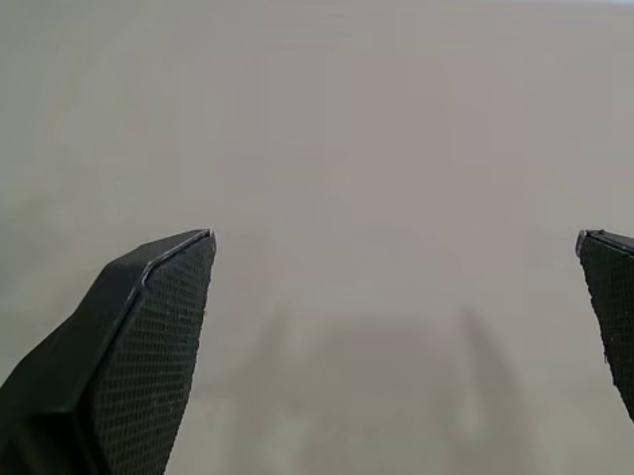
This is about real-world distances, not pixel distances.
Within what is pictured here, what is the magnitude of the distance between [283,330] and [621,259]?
0.171 m

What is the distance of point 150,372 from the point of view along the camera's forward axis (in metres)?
0.075

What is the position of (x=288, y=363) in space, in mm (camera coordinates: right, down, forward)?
(-11, 52, 226)

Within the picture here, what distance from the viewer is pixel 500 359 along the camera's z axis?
0.214 meters

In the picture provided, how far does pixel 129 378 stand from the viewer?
6.9 cm

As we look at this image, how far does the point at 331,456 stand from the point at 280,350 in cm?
5.1

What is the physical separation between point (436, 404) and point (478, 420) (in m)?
0.016

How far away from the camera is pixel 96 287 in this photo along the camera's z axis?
0.075 m

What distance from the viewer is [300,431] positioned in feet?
0.671

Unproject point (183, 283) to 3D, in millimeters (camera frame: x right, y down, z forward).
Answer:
(-22, 7, 90)

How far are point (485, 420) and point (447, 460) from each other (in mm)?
21

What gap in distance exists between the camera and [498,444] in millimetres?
190

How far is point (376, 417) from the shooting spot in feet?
0.672

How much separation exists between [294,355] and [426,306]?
6.2cm

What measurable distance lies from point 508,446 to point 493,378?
1.06 inches

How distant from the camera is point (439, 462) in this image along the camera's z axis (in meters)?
0.189

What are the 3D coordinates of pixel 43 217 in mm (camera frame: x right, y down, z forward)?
(-162, -12, 324)

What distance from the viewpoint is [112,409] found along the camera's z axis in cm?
6.5

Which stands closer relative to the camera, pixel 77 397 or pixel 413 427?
pixel 77 397
